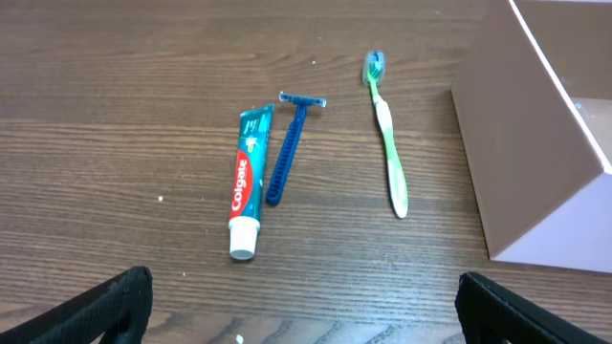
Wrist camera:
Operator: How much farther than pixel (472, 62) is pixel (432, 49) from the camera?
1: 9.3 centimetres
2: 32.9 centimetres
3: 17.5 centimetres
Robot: 1
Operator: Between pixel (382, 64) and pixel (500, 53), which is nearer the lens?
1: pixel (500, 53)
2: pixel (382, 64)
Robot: 1
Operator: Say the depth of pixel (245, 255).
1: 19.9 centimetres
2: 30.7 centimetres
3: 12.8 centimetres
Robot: 1
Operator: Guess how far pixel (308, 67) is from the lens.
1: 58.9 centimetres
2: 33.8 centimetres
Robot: 2
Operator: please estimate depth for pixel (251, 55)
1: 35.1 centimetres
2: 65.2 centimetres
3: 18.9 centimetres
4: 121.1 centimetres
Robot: 1
